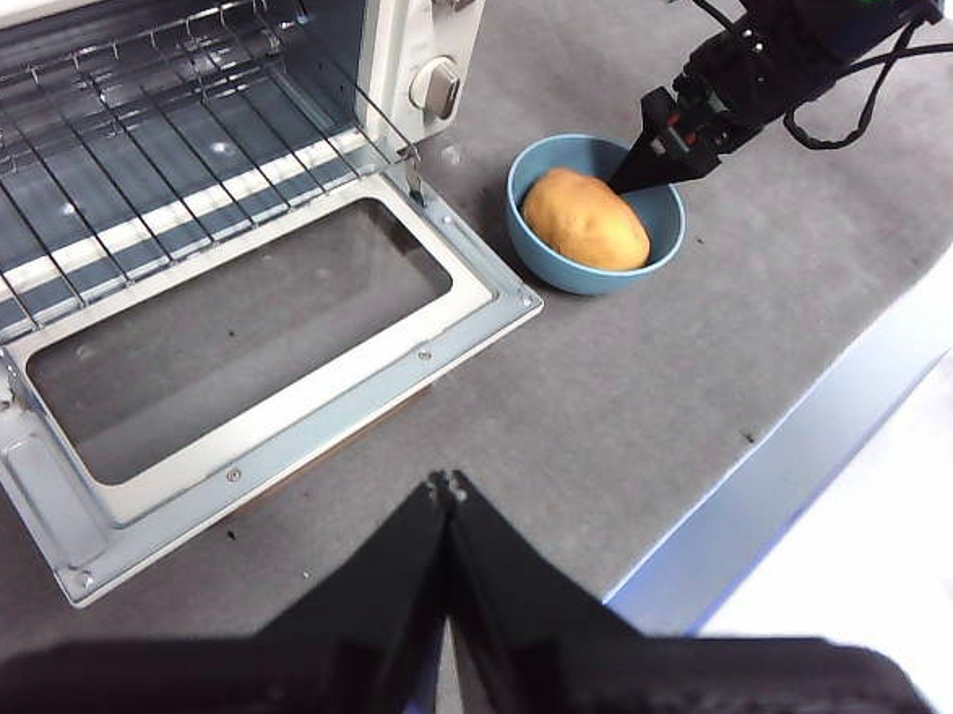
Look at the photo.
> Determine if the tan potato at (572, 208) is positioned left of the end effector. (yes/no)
No.
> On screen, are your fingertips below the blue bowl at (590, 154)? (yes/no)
Yes.
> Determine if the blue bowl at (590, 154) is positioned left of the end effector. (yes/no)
No.
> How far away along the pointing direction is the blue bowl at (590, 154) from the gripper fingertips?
42.8 cm.
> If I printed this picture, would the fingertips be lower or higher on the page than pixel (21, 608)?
Higher.
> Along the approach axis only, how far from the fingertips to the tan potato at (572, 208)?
37.0 cm.
